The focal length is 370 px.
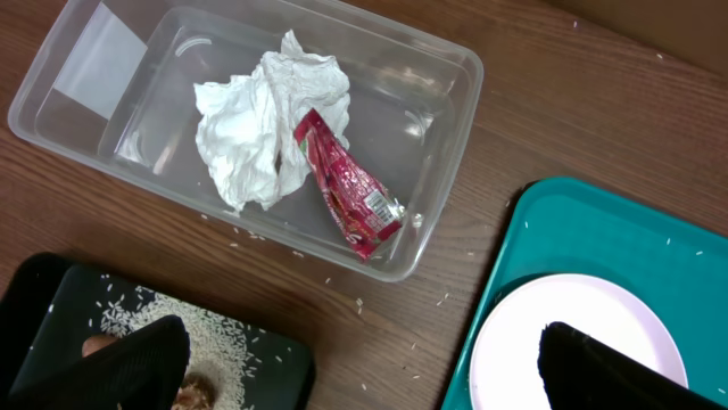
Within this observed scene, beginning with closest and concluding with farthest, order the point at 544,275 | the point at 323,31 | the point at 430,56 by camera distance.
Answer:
the point at 430,56
the point at 323,31
the point at 544,275

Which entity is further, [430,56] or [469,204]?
[469,204]

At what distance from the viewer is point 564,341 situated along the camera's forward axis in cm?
8.5

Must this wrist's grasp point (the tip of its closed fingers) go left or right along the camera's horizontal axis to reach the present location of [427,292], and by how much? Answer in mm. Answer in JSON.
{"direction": "right", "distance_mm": 59}

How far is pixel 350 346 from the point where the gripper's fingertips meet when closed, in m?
0.268

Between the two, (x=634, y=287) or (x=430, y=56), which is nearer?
(x=430, y=56)

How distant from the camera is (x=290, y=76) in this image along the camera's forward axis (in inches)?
13.72

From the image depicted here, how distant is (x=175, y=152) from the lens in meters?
0.370

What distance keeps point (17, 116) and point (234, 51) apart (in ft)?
0.632

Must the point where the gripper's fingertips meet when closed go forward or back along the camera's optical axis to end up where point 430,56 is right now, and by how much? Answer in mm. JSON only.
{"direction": "forward", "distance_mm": 196}

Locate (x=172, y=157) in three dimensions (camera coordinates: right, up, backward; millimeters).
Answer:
(-195, 49, -370)

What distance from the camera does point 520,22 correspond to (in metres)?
0.404

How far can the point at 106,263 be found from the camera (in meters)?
0.356

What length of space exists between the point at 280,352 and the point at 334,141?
0.654 feet

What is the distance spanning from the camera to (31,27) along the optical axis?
15.67 inches

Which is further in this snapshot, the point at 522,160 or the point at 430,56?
the point at 522,160

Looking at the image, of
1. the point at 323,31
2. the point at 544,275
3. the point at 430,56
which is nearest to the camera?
the point at 430,56

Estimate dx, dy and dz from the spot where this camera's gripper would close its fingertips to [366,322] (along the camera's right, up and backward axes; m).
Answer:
(0.002, -0.076, -0.253)

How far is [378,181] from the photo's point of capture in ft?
1.158

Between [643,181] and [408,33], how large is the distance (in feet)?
0.940

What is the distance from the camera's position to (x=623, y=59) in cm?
39.6

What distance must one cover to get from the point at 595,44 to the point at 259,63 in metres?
0.358

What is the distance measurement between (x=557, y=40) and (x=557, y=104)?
0.075 metres

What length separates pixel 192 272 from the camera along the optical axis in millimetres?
355

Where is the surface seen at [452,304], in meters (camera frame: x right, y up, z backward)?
(0.082, -0.093, -0.351)

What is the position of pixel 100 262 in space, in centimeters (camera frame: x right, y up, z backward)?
(-25.8, -5.4, -35.6)

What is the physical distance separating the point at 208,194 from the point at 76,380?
0.322 metres
